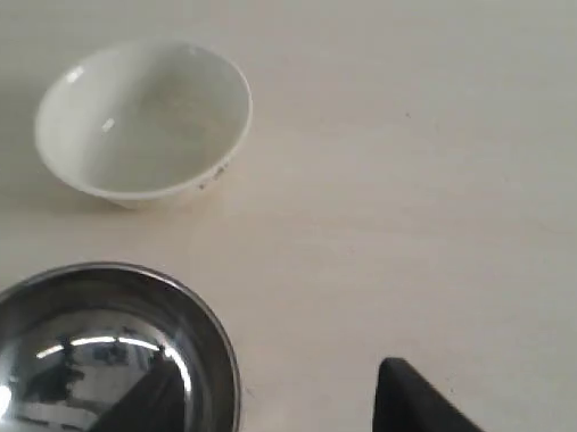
**Question:** Horizontally speaking, would a leftward step take the gripper toward the smooth steel bowl at column 57, row 349?
**Answer:** Yep.

**Question:** If the white bowl at column 145, row 122 stays put, does the smooth steel bowl at column 57, row 349 need a nudge closer to the camera or farther from the camera to meet it?
**Answer:** Farther.

**Question:** In what sideways direction, relative to this photo, does the white bowl at column 145, row 122 have to be moved to line up with the gripper?
**Answer:** Right.

